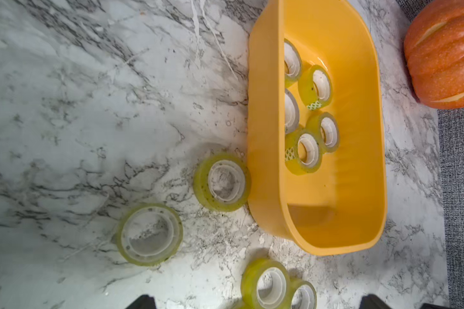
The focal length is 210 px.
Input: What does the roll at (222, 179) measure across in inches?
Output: For the roll at (222, 179), the width is 1.9 inches.
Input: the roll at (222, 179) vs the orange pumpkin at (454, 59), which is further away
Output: Of the roll at (222, 179) and the orange pumpkin at (454, 59), the camera is farther from the orange pumpkin.
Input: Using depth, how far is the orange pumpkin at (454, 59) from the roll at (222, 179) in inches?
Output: A string stretched from the orange pumpkin at (454, 59) to the roll at (222, 179) would measure 19.5 inches.
